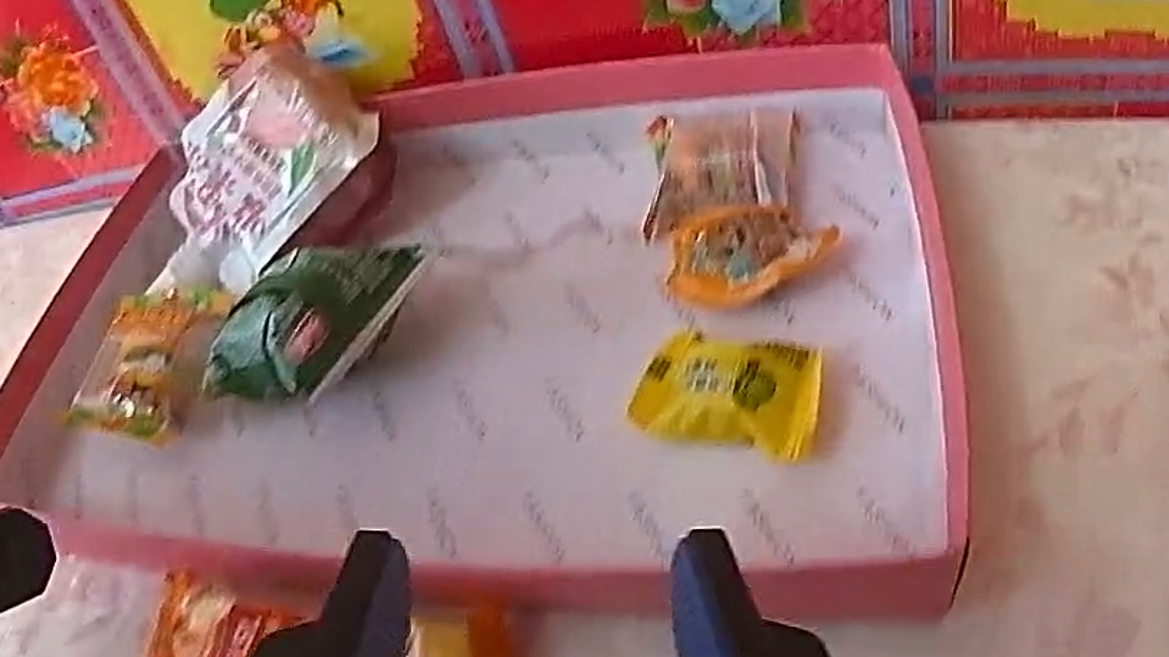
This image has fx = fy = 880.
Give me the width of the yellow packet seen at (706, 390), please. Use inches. 0.9 inches.
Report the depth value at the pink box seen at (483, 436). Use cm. 23.0 centimetres.
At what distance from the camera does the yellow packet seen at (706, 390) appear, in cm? 20.2 centimetres.
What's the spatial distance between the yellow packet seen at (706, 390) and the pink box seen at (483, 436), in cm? 6.2 centimetres.
